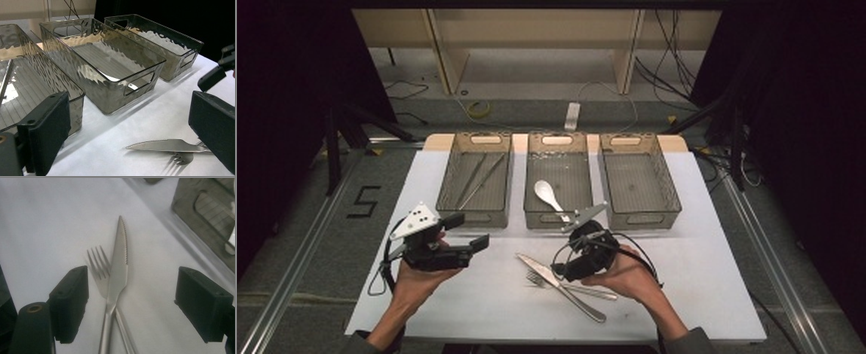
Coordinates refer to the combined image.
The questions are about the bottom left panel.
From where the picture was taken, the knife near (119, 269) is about 0.189 m away.
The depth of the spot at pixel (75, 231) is 0.225 m.
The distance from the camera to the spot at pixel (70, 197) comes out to 0.247 m.
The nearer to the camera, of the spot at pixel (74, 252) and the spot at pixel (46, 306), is the spot at pixel (46, 306).
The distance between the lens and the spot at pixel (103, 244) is 0.214 m.
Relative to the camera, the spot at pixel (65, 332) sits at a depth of 0.069 m.
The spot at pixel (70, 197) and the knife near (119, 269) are 0.146 m apart.
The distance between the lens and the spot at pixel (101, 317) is 0.183 m.
